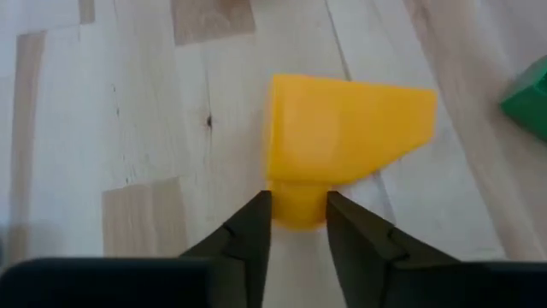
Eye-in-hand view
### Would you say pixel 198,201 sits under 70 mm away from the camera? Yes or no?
No.

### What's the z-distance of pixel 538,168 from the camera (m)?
About 0.134 m.

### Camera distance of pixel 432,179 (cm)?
About 13.3 cm.

